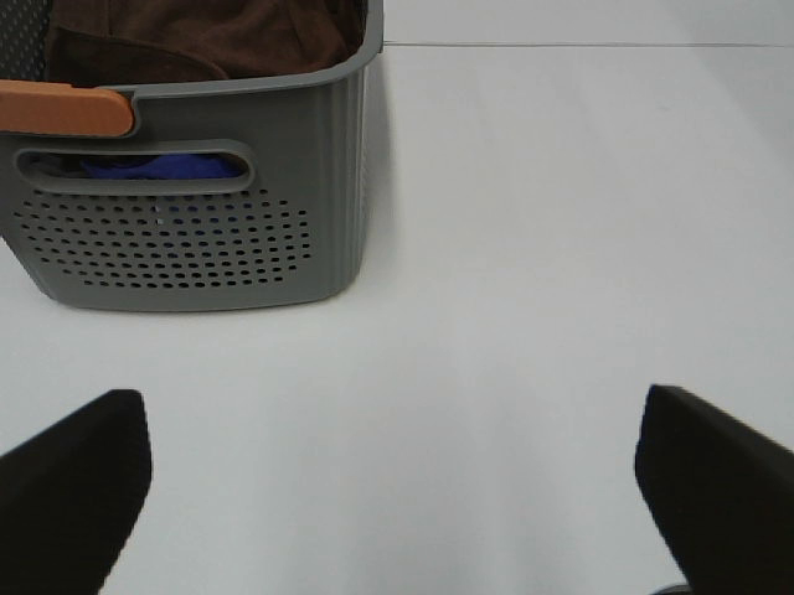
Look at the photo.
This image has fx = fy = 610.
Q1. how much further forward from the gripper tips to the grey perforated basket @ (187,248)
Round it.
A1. 0.26 m

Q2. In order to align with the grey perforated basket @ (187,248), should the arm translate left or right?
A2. left

